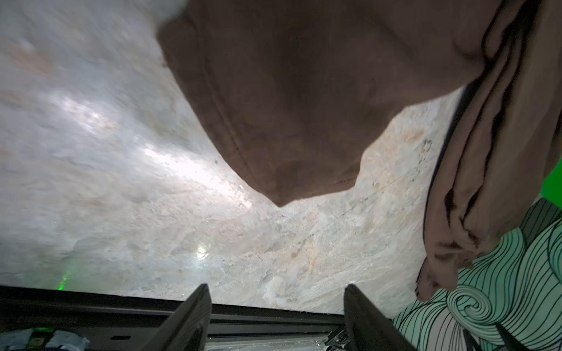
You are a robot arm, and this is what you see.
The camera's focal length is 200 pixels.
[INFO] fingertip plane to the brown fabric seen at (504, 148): 14.7 centimetres
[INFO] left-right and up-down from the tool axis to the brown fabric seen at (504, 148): 25.6 centimetres right, then 2.0 centimetres up
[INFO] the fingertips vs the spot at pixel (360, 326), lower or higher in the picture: higher
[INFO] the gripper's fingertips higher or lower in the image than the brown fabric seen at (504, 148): lower
